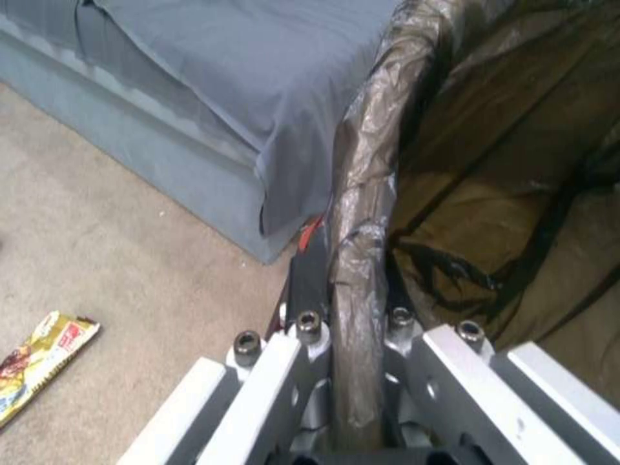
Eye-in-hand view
Input: What depth would a depth sensor at the camera report for pixel x=59, y=101?
Output: 33.4 in
Input: How far is pixel x=187, y=183 beyond pixel x=159, y=352 as seen from the camera?
Output: 6.1 in
Input: Which sits in front relative to the camera, pixel x=30, y=206 or the yellow snack wrapper near x=38, y=362?
Output: the yellow snack wrapper near x=38, y=362
Input: Which sits further from the lens, pixel x=190, y=196 or pixel x=31, y=328?
Output: pixel x=190, y=196
Input: How far into the scene is pixel x=66, y=157, counting from the camera?
Output: 32.3 in
Input: Distance from the yellow snack wrapper near x=38, y=362 to pixel x=187, y=183?
Output: 13.7 in
